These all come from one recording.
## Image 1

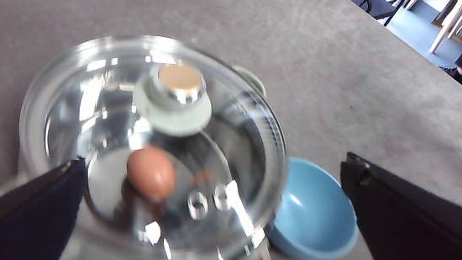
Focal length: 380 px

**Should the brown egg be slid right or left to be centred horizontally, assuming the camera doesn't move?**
right

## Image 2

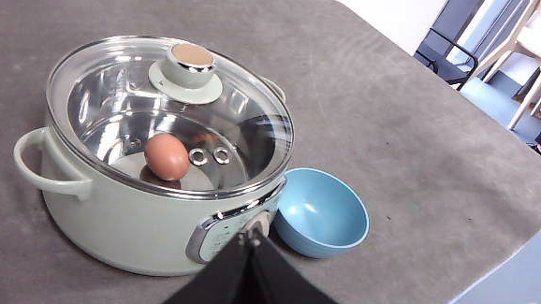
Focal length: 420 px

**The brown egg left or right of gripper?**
left

